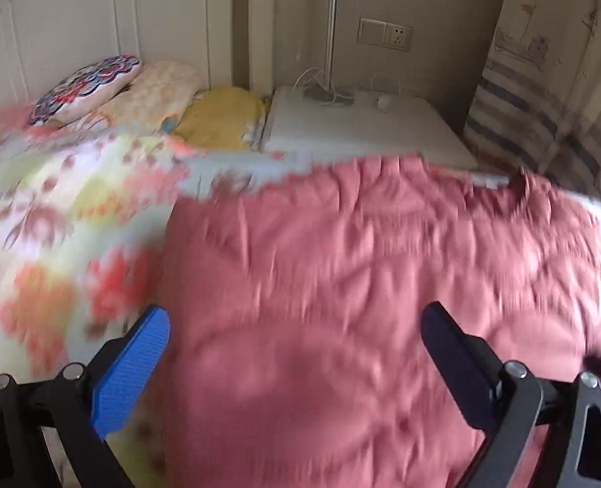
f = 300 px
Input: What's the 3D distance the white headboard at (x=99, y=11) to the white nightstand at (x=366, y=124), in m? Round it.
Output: 0.88 m.
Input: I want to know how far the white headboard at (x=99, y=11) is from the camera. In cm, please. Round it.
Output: 56 cm.
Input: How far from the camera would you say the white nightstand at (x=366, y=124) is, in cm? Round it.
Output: 69 cm.
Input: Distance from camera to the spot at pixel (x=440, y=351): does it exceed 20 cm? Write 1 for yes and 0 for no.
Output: 0
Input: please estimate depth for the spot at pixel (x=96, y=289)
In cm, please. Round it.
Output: 18 cm.
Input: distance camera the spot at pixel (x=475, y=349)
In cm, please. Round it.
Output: 8 cm.
